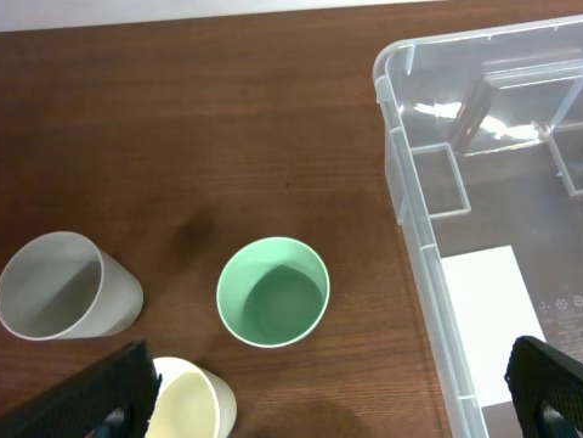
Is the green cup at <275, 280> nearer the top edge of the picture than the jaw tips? yes
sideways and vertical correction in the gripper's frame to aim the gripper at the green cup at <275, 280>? left by 54 millimeters and down by 129 millimeters
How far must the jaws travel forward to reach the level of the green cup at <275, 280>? 219 millimeters
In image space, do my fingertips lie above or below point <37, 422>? above
